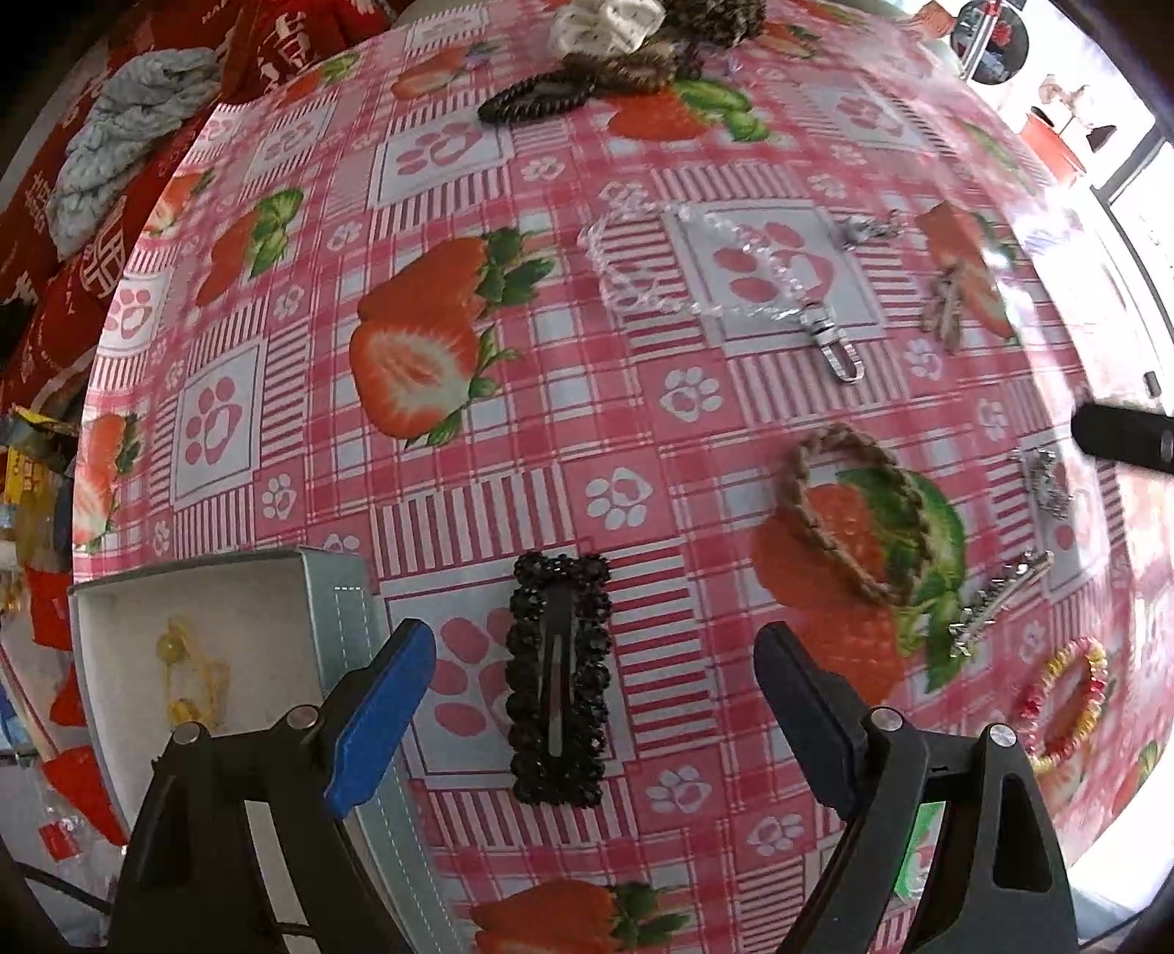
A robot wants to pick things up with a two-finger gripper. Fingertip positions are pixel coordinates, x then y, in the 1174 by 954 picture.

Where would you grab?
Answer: [[474, 682], [649, 692]]

